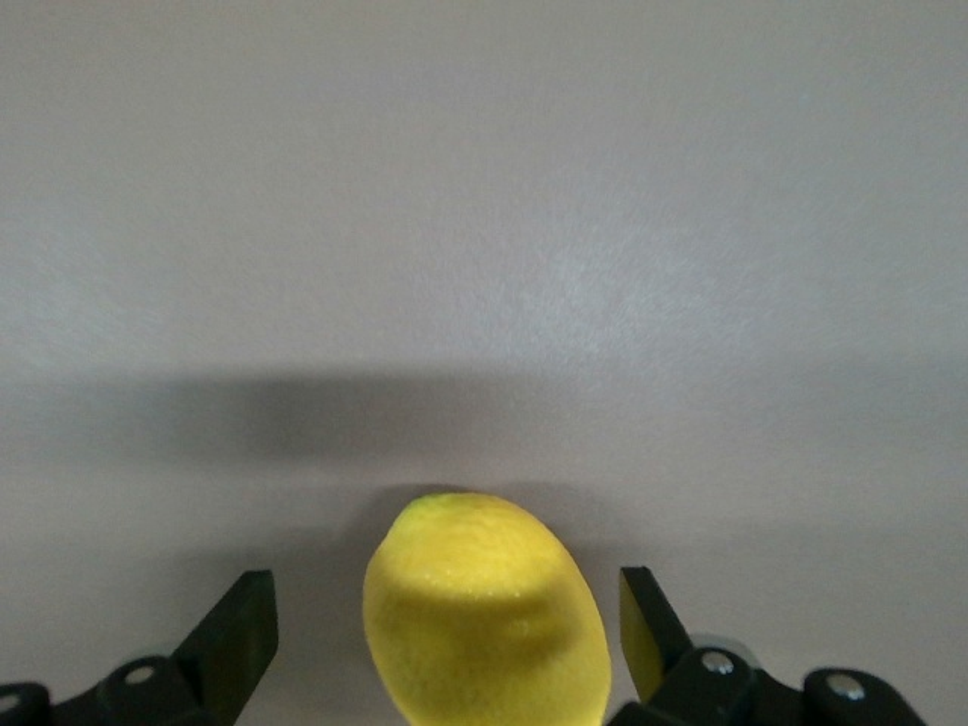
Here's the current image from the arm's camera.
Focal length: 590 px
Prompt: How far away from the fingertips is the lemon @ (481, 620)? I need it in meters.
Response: 0.015

